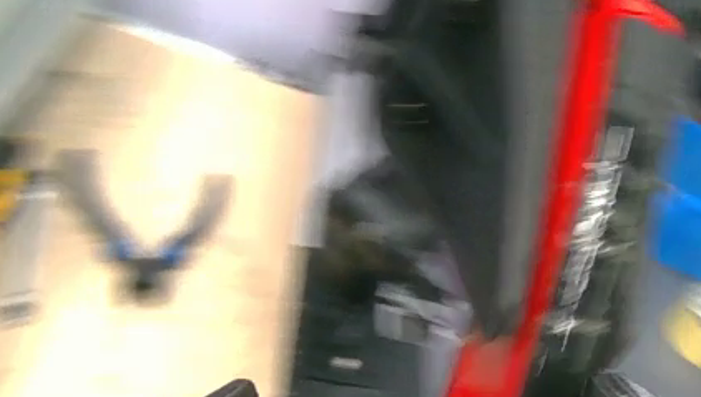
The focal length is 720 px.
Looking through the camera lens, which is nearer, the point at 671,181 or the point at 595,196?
the point at 595,196

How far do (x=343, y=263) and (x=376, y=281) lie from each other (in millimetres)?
29

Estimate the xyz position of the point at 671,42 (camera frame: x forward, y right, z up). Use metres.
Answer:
(0.142, 0.066, 0.033)

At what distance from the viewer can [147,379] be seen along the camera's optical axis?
1.747 feet

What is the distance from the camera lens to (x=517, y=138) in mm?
139

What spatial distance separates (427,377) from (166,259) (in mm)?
234

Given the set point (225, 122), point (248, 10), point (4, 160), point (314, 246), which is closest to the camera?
point (4, 160)

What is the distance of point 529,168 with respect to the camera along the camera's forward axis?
0.451 ft

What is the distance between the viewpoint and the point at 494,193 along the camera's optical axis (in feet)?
0.467

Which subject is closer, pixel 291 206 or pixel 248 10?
pixel 291 206

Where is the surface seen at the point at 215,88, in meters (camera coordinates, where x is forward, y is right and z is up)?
(0.739, -0.127, 0.105)

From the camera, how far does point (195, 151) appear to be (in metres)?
0.680

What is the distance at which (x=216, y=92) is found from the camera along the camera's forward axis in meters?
0.738

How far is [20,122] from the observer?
62.8 cm

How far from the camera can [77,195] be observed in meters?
0.608

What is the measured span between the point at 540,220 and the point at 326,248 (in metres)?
0.432

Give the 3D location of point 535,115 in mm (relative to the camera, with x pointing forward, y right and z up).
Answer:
(139, 37, 16)

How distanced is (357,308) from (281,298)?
0.065m

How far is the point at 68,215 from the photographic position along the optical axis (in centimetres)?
59.5

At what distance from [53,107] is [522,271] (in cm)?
59.6

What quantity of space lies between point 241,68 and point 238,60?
11 mm

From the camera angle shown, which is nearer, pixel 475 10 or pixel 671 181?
pixel 475 10

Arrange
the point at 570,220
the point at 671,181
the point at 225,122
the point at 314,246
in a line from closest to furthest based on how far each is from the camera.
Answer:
1. the point at 570,220
2. the point at 314,246
3. the point at 225,122
4. the point at 671,181
